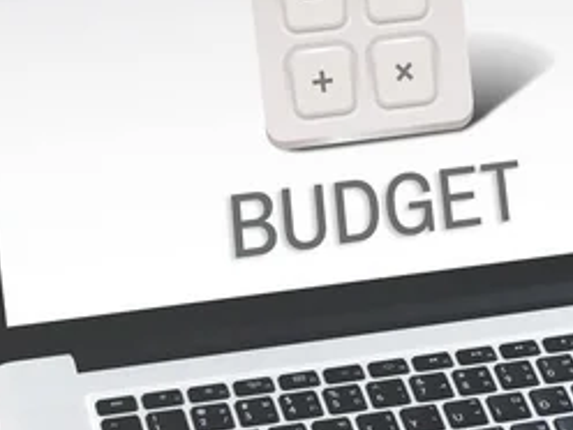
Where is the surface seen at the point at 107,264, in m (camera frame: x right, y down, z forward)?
(-0.09, 0.03, 0.78)

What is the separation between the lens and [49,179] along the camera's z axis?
2.54 feet

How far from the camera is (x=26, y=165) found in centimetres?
77

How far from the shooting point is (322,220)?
0.81m

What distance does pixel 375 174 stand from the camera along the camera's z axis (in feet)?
2.71

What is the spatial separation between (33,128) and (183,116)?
79mm

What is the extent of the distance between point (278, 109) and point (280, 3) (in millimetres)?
58

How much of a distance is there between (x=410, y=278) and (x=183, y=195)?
0.43 feet

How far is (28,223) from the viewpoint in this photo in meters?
0.77

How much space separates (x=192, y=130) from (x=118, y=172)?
0.05m

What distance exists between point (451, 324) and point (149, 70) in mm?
208

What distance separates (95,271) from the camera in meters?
0.78

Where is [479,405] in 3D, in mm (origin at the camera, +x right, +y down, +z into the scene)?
(95, 94, 769)

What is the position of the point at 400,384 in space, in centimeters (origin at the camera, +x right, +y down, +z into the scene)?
(6, 9, 78)

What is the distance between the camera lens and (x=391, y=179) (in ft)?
2.71

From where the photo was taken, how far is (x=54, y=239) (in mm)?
773

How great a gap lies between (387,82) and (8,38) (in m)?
0.21

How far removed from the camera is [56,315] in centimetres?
77
